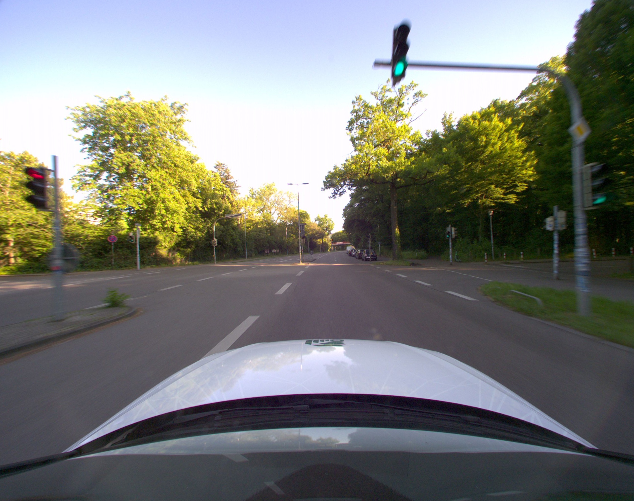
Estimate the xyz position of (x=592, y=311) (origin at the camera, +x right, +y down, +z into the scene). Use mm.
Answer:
(5823, 1325, 5103)

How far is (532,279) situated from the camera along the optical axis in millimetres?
10548

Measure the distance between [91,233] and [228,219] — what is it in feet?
51.3

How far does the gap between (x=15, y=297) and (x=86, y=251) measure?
1423 centimetres

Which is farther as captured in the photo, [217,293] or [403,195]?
[403,195]

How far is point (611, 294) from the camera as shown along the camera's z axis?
6.96 meters

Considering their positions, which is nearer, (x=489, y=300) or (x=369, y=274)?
(x=489, y=300)

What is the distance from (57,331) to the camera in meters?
4.40

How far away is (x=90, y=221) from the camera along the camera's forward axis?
20.6m

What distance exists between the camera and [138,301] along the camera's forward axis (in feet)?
24.8

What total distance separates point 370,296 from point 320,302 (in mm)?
1756

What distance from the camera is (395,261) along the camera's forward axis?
22.8 metres

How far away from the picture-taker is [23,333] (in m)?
4.30

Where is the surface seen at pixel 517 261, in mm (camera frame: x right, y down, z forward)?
(15478, 961, 18767)

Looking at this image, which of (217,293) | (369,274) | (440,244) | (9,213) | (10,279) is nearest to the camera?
(217,293)

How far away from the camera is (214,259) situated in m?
34.7

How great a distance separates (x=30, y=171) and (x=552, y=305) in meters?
11.8

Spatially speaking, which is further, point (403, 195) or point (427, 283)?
point (403, 195)

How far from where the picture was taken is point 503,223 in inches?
1206

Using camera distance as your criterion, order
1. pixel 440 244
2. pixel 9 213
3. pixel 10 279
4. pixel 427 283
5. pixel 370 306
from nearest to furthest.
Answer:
pixel 370 306, pixel 427 283, pixel 10 279, pixel 9 213, pixel 440 244

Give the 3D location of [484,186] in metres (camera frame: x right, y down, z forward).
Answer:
(13.50, -5.12, 19.65)

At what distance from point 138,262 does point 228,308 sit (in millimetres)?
18564

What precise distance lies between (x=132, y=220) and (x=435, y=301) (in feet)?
93.4
